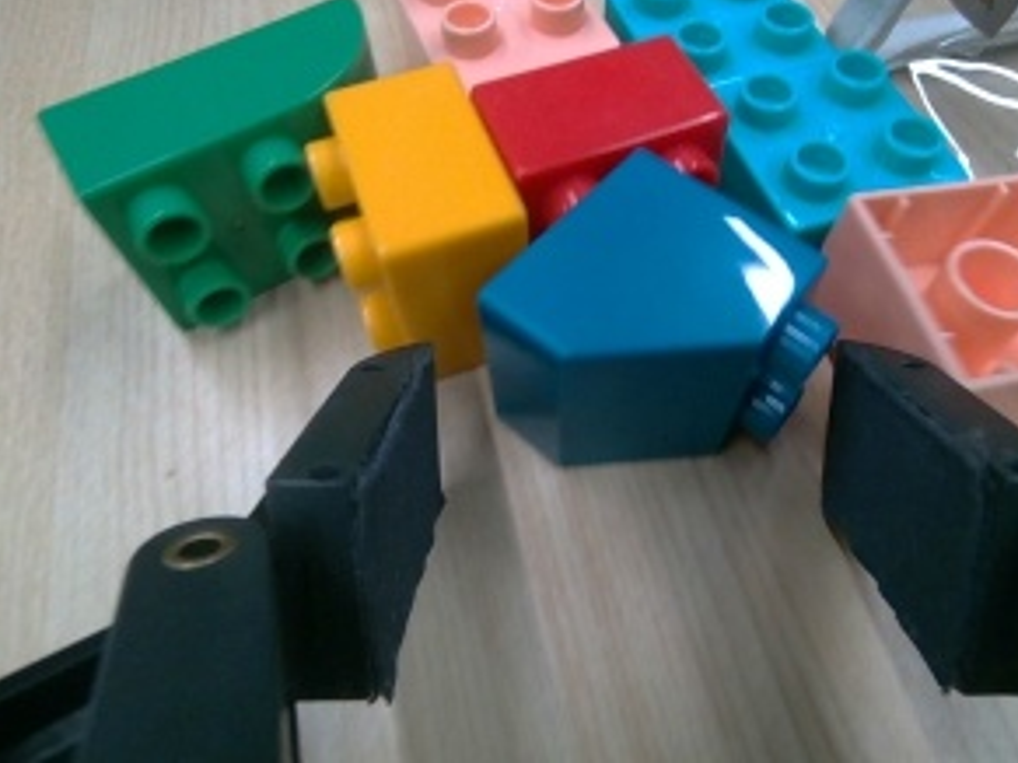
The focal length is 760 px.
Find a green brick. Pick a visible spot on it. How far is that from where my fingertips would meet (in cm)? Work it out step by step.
Where the fingertips would meet: at (629, 388), depth: about 11.2 cm
Green brick: at (204, 141), depth: about 10.2 cm
Ahead = object depth - fingertip depth = 10.2 - 11.2 = -1.0 cm
Right of the fingertips: about -5.8 cm
Down from the fingertips: about -3.4 cm
Total distance = sqrt(ahead^2 + right^2 + down^2) = sqrt((-1.0)^2 + (-5.8)^2 + (-3.4)^2) = 6.8 cm
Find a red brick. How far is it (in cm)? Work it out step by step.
Location: (599, 110)
Opposite edges: (505, 160), (716, 98)
Apparent size = sqrt((716 - 505)^2 + (160 - 98)^2) = 220 px
True size: about 3.1 cm
Distance = focal length * true size / apparent size = 760 * 3.1 / 220 = 10.7 cm
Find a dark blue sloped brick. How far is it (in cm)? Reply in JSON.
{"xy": [638, 306], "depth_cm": 8.7}
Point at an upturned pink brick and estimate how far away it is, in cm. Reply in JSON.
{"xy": [1002, 292], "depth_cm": 9.7}
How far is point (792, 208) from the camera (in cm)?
11.1
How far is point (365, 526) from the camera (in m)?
0.062
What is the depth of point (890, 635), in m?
0.098
